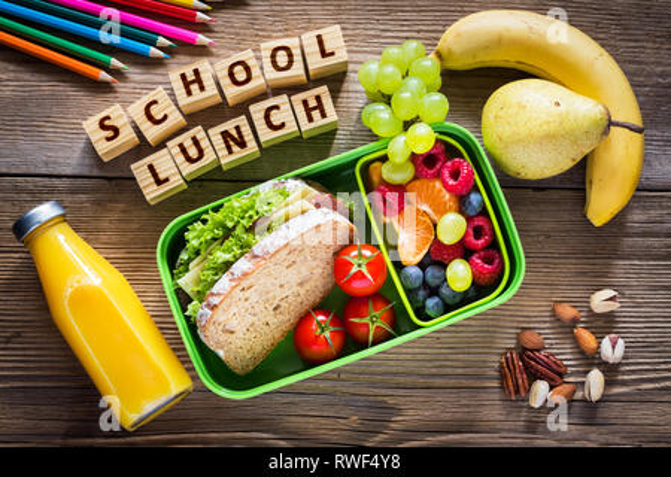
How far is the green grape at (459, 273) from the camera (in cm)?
43.8
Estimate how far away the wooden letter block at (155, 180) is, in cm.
46.7
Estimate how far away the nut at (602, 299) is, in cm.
48.5
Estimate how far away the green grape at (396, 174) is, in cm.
44.9
